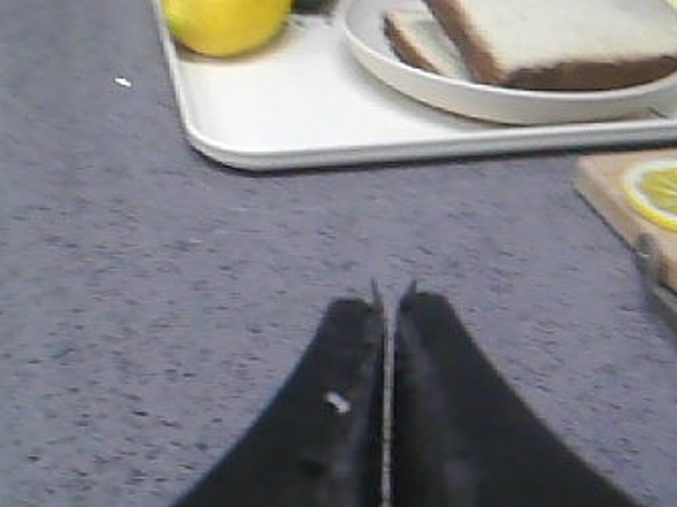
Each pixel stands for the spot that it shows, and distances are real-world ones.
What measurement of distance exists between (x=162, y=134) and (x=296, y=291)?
145 mm

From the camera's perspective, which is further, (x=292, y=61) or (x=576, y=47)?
(x=292, y=61)

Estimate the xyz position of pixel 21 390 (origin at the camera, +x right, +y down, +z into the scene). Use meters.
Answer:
(-0.099, 0.042, 0.326)

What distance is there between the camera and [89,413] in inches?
12.53

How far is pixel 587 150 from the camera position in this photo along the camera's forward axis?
0.482 m

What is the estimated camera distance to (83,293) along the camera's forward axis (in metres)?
0.370

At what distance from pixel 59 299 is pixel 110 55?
23.2 cm

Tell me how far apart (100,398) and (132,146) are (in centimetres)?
17.5

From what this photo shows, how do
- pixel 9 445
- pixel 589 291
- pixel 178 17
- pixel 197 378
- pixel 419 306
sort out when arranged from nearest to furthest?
pixel 419 306
pixel 9 445
pixel 197 378
pixel 589 291
pixel 178 17

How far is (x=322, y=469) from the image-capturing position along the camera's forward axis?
0.272 feet

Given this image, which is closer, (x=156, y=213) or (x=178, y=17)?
(x=156, y=213)

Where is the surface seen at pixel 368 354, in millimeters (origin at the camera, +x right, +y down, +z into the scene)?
(3, 11, 107)

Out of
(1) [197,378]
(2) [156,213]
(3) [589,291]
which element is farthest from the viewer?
(2) [156,213]

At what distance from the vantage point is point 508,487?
0.077 m

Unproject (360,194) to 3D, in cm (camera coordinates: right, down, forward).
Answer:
(1.0, -2.6, 43.7)

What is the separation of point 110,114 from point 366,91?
5.23 inches

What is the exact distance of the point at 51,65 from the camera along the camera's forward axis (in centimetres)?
54.5

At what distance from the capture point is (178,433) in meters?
0.312

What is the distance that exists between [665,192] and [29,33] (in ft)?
1.244

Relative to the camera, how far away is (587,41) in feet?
1.608

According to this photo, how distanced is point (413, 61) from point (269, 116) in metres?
0.090

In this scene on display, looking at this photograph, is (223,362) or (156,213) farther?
(156,213)

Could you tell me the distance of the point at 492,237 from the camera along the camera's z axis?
1.349 ft
